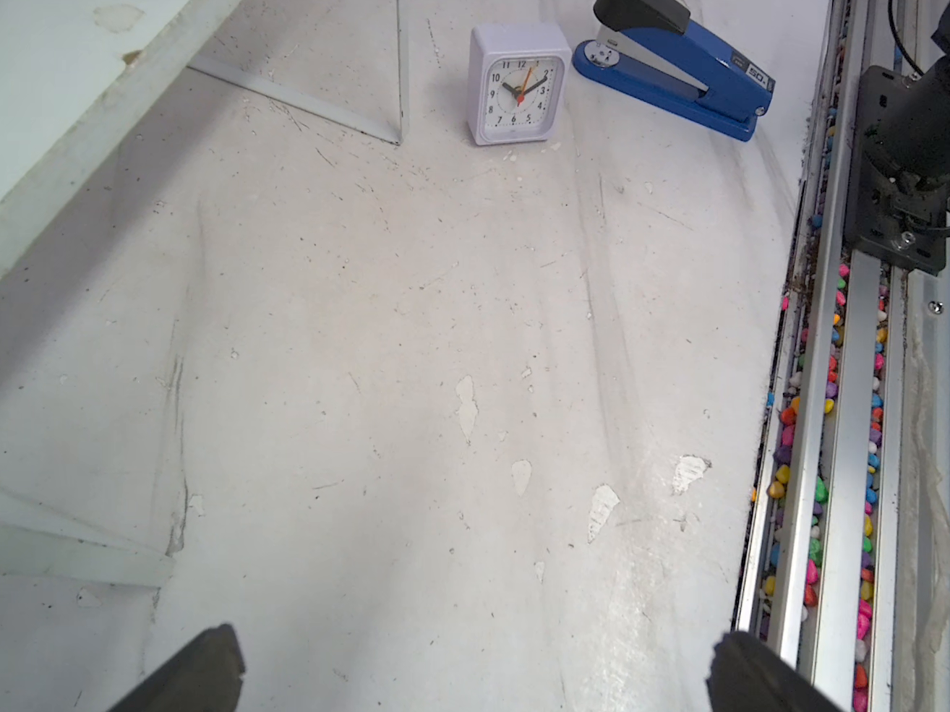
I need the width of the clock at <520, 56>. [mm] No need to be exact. 63
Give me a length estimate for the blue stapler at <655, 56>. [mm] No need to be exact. 137
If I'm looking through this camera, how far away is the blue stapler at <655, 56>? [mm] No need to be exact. 375
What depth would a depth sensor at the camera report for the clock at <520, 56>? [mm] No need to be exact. 302
